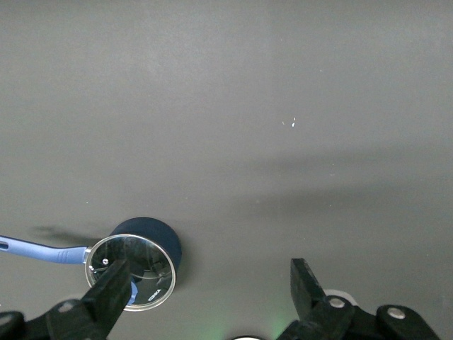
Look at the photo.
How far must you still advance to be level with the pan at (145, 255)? roughly 35 centimetres
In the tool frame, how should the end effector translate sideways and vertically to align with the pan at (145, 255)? left 15 centimetres and down 13 centimetres
